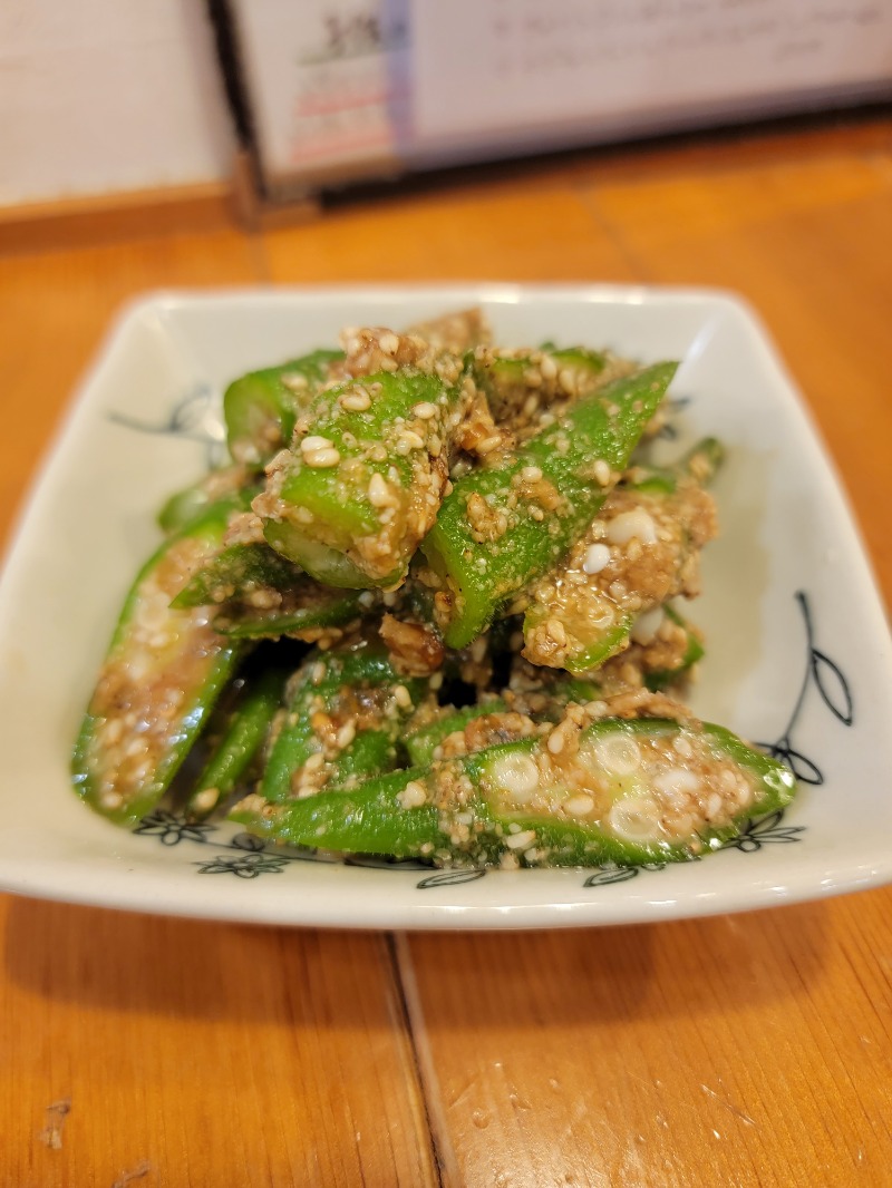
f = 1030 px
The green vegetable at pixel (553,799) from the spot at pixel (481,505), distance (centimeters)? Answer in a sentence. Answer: The estimated distance from the spot at pixel (481,505) to the green vegetable at pixel (553,799) is 3.0 centimeters.
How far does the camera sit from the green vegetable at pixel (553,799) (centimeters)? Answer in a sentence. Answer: The green vegetable at pixel (553,799) lies at roughly 9.8 centimeters from the camera.
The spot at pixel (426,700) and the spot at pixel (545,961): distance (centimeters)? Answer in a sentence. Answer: The straight-line distance between the spot at pixel (426,700) and the spot at pixel (545,961) is 3.1 centimeters.
